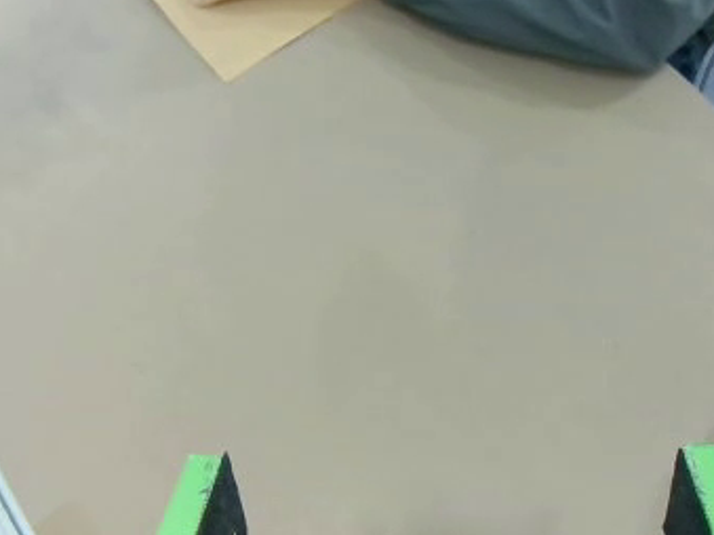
From the lens, the surface at column 500, row 456 is about 466 millimeters away.
The depth of the surface at column 217, row 270 is 538 millimeters.
Comparing the surface at column 466, row 62 with the surface at column 653, row 15, the nearer to the camera is the surface at column 653, row 15.
The distance between the lens and the surface at column 696, row 272 is 499 millimeters.
The surface at column 350, row 239 appears at a camera distance of 536 millimeters.
